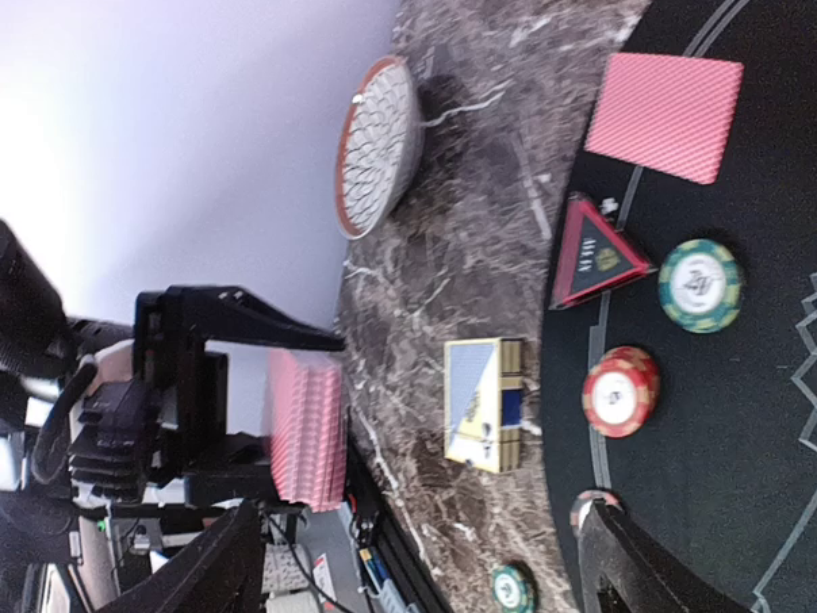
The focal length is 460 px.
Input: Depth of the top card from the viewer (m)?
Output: 0.203
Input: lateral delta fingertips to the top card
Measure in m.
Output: right: 0.126
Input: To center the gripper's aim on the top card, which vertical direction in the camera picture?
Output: up
